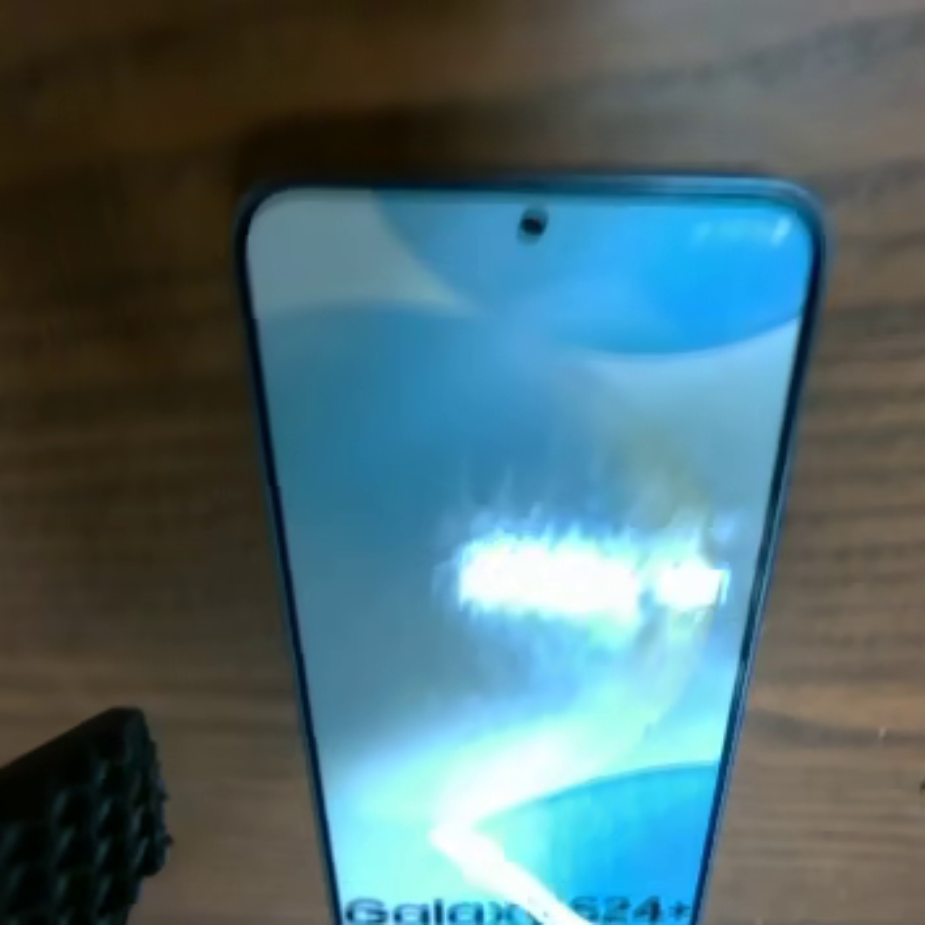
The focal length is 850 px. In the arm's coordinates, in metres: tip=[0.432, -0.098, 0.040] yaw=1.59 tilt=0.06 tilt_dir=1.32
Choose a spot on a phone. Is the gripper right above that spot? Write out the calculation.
Phone: pixel (531, 335)
Where the gripper would land: (528, 562)
Gap right in the image ≈ 0.001 m
Gap up in the image ≈ 0.037 m
Image right, in the arm's axes = (cos(yaw), sin(yaw)) = (cos(1.59), sin(1.59)) = (-0.019, 1.000)
Image up, in the arm's axes = (-sin(yaw), cos(yaw)) = (-1.000, -0.019)
Move = gap right × image right + gap up × image up = 0.001 × (-0.019, 1.000) + 0.037 × (-1.000, -0.019) = (-0.037, 0.000) m
New position = tip + move = (0.432, -0.098) + (-0.037, 0.000) = (0.395, -0.098) m
Distance to move = √((-0.037)² + 0.000²) = 0.037 m
Lined up (within 0.02 m)? 0.037 ≥ 0.02, so no
